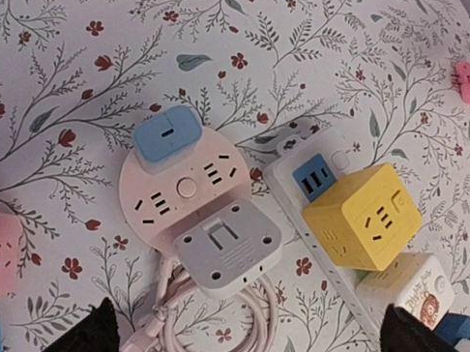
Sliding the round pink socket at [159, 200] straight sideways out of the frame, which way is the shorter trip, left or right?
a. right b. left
b
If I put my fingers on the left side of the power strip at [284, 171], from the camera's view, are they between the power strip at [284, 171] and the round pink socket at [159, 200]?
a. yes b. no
a
